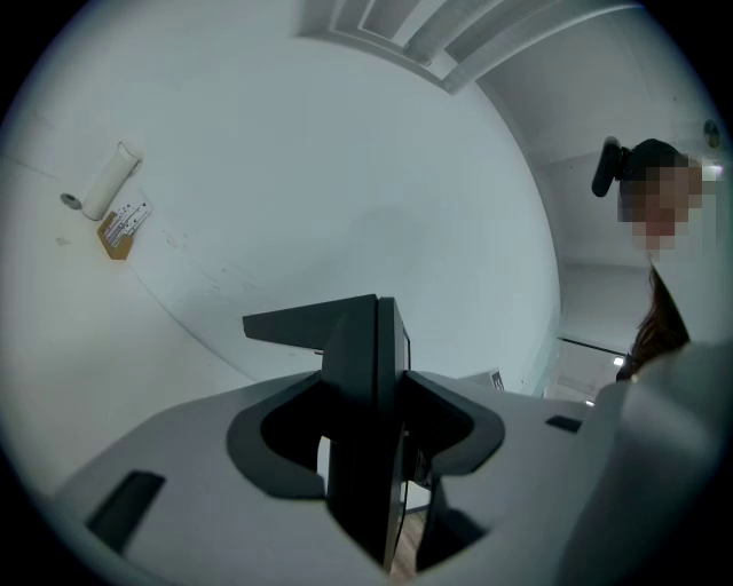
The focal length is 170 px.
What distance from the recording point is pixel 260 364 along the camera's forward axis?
1.096ft

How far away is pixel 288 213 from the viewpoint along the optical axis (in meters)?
0.33

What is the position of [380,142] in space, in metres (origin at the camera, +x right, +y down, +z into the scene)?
(0.037, -0.407, 0.385)

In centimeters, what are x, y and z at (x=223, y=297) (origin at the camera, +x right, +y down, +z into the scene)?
(-29.6, 1.2, 29.7)

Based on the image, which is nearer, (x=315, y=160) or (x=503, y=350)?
(x=315, y=160)

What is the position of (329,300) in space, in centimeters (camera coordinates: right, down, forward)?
(-8.6, 2.1, 38.2)

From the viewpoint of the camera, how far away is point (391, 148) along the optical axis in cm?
39.8

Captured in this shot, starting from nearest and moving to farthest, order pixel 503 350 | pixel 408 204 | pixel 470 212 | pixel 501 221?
1. pixel 408 204
2. pixel 470 212
3. pixel 501 221
4. pixel 503 350

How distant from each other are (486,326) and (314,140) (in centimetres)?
85.4

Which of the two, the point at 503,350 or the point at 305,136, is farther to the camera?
the point at 503,350

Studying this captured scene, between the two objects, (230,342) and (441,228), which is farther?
(441,228)

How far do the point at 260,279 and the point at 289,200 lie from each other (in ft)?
0.59

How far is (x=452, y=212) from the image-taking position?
497mm

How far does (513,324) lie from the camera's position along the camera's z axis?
0.74 meters

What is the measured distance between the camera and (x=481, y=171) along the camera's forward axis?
1.794 ft

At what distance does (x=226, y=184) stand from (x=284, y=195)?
13.3 cm

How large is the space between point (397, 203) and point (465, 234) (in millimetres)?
277

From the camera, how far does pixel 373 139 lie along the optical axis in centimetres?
37.7

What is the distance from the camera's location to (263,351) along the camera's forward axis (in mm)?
336

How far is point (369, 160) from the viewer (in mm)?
381

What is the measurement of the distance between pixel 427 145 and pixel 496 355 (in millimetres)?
925

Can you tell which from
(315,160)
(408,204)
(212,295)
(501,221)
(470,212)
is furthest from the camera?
(501,221)

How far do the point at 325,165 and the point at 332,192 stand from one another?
0.07 m
